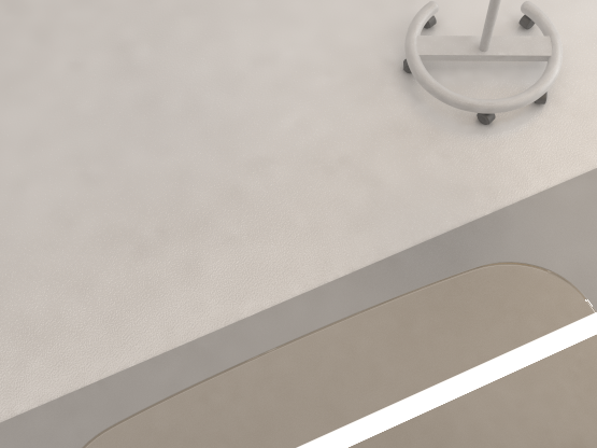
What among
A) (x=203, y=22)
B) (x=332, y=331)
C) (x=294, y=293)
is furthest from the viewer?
(x=203, y=22)

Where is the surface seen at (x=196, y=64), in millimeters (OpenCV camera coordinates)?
(-380, -594, 3508)

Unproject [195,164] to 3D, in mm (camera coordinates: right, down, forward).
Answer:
(-361, -209, 3312)

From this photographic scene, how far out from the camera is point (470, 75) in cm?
346

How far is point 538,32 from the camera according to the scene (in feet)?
11.6

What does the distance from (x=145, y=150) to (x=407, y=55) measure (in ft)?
3.23

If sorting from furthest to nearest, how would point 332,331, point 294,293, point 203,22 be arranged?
point 203,22
point 294,293
point 332,331

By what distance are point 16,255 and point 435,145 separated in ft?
4.84

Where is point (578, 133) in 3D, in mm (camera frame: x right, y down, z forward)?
(962, -315, 3336)

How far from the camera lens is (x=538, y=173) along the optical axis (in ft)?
10.7

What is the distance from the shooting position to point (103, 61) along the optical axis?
3522 millimetres

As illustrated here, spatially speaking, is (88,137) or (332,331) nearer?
(332,331)

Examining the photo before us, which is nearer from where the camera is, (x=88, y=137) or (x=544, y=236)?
(x=544, y=236)

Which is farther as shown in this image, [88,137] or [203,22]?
[203,22]

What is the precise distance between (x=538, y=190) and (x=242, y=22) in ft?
4.12

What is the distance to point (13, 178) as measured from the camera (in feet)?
10.8

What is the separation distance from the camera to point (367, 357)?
2224 millimetres

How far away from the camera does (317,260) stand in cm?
314

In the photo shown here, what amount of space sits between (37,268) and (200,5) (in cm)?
121

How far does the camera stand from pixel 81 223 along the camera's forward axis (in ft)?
10.5

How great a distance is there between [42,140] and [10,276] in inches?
20.9

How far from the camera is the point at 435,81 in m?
3.32

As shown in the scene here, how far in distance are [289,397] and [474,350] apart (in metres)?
0.44
